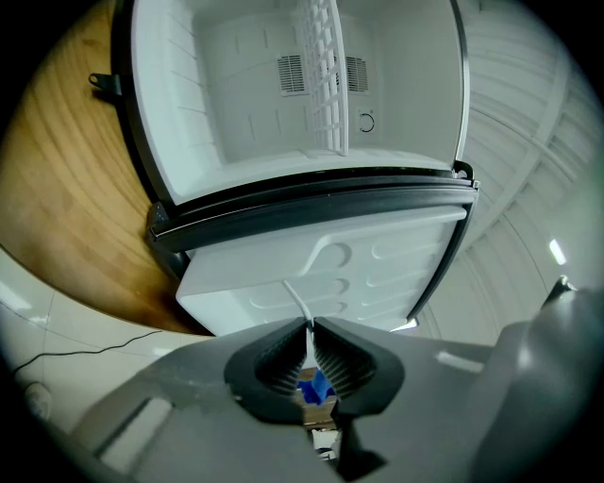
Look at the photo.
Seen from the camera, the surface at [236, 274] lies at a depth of 10.5 cm.
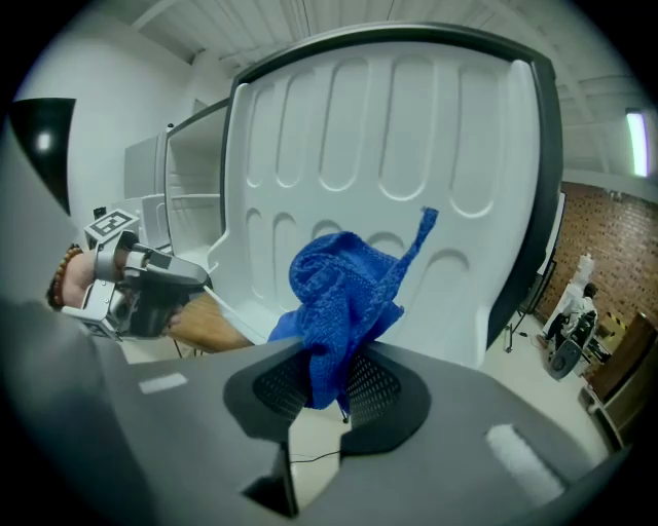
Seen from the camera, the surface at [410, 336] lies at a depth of 15.5 cm.
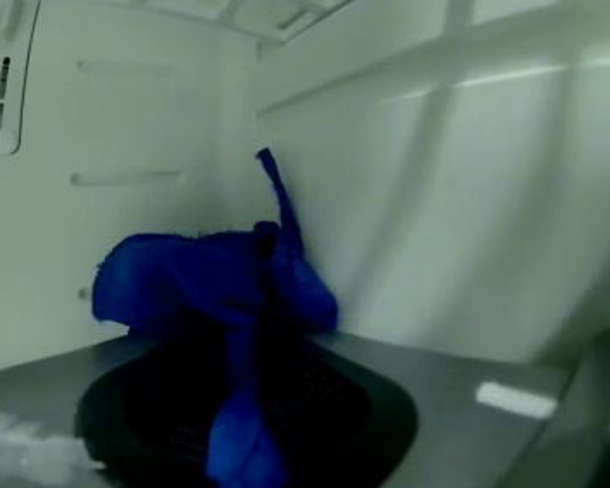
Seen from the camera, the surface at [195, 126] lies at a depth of 11.9 cm.
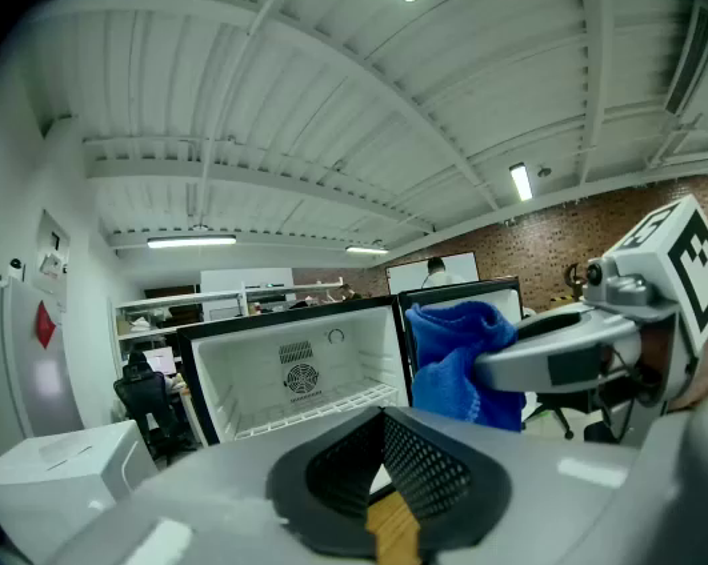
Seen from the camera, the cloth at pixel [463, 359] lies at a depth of 11.1 cm.
